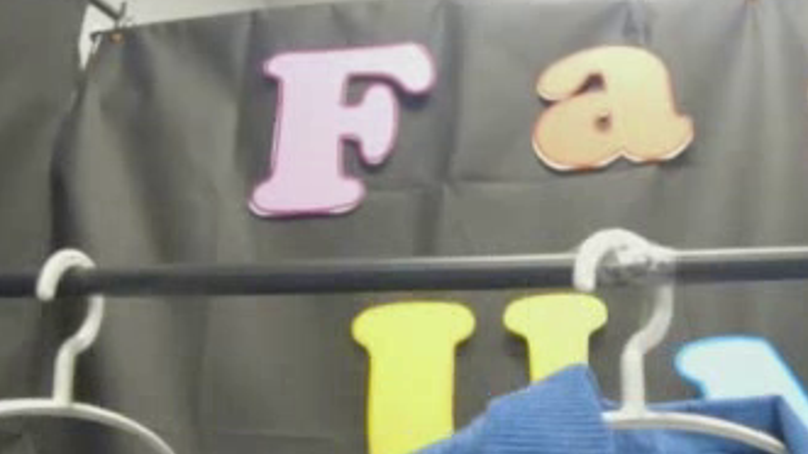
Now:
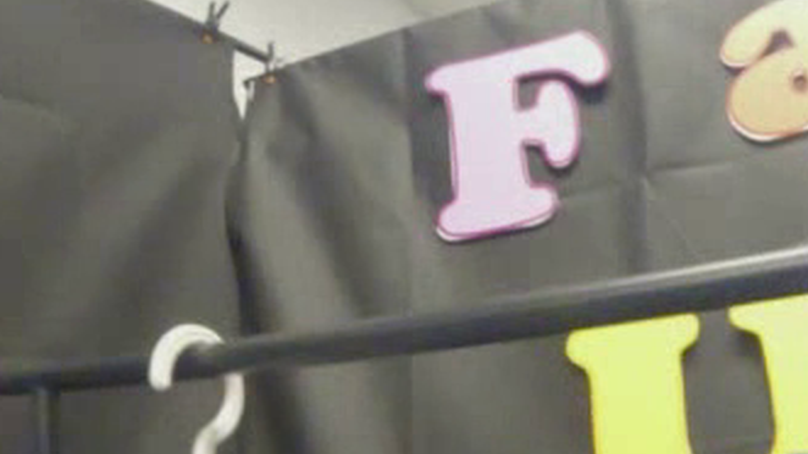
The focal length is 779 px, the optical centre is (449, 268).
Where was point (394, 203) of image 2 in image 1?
[213, 172]
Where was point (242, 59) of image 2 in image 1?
[94, 13]
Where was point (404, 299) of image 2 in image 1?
[205, 264]
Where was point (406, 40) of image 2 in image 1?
[253, 22]
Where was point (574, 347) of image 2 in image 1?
[361, 328]
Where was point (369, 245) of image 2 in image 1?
[184, 206]
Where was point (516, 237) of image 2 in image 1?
[320, 221]
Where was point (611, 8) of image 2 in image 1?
[449, 27]
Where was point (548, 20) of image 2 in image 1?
[388, 28]
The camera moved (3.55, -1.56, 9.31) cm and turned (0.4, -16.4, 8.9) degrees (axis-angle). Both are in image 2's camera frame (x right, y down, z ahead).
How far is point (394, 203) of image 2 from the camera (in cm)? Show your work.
In image 1: (213, 172)
Lens distortion: too large to triangulate
Estimated depth: about 115.4 cm
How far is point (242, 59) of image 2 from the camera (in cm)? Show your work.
In image 1: (94, 13)
Lens distortion: too large to triangulate
Estimated depth: about 144.0 cm
